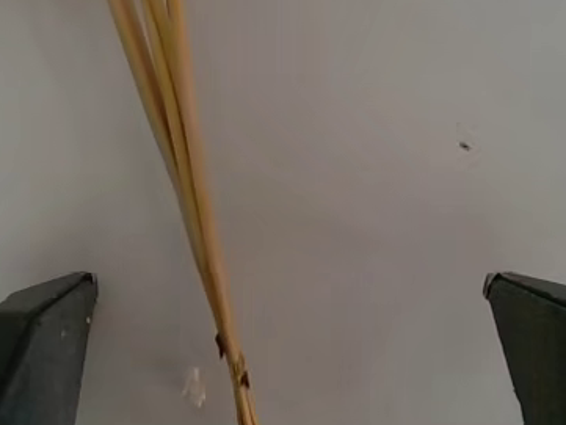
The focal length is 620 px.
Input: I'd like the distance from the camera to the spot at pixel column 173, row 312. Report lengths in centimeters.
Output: Looks like 11.2 cm.
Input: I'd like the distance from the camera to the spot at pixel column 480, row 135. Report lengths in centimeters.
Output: Looks like 13.2 cm.
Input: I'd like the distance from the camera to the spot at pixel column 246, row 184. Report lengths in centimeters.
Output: Looks like 11.8 cm.
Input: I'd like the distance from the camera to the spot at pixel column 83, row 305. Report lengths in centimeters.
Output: Looks like 9.5 cm.
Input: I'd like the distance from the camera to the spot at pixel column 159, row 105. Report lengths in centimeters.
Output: Looks like 11.2 cm.
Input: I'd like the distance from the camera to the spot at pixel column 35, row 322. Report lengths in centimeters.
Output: Looks like 7.4 cm.
